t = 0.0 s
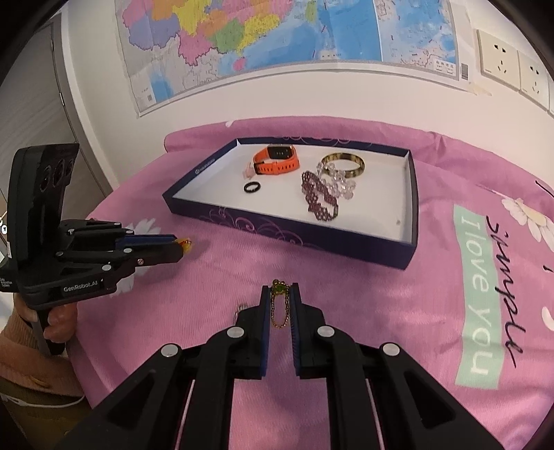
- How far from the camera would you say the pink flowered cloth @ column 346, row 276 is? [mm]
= 161
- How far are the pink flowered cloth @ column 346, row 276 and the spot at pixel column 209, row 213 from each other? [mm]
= 155
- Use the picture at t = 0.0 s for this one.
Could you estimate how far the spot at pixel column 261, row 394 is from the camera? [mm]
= 110
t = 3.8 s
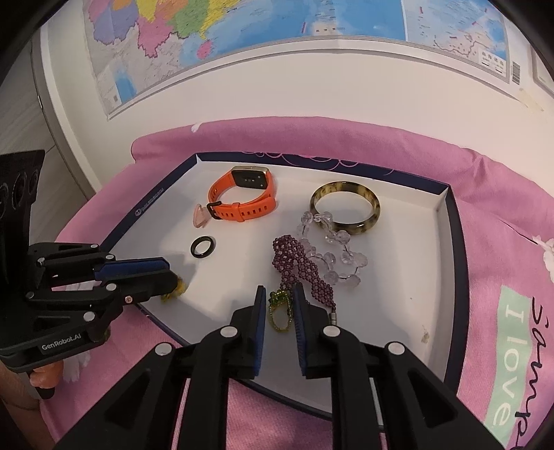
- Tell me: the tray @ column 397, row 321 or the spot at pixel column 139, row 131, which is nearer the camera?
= tray @ column 397, row 321
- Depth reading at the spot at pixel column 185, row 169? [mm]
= 246
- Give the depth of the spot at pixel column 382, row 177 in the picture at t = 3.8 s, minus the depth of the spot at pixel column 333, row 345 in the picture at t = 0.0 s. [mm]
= 100
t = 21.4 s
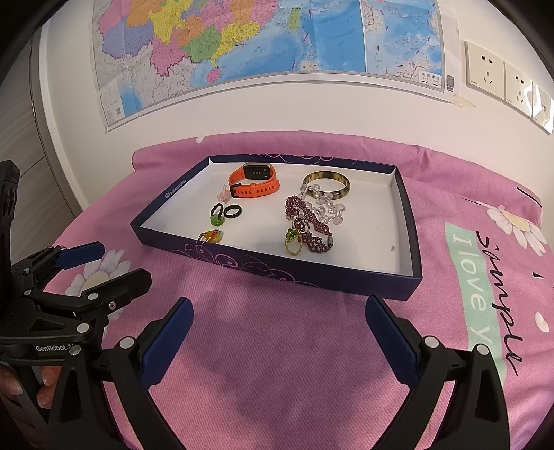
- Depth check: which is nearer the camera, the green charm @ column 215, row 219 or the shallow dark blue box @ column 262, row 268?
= shallow dark blue box
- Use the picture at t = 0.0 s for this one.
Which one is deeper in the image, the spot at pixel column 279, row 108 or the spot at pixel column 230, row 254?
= spot at pixel column 279, row 108
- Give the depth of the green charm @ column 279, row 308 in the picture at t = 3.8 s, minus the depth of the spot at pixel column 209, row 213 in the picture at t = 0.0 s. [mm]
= -94
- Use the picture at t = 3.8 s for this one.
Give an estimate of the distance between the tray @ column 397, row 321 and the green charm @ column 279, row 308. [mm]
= 77
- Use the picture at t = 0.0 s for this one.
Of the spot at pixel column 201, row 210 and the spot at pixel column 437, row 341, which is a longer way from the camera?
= spot at pixel column 201, row 210
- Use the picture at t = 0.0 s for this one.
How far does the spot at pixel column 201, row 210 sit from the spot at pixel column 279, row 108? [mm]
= 287
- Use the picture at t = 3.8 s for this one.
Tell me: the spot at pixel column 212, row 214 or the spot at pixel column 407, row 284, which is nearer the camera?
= spot at pixel column 407, row 284
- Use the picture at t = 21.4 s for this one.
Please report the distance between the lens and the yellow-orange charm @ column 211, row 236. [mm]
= 207
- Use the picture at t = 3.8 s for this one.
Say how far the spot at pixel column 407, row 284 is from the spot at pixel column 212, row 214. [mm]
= 175
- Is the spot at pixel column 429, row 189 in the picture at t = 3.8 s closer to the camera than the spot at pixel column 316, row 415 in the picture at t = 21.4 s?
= no
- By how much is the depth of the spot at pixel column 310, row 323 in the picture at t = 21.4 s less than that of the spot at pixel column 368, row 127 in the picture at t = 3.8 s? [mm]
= 67
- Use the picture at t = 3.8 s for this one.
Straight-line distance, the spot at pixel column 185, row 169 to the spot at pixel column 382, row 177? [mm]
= 229
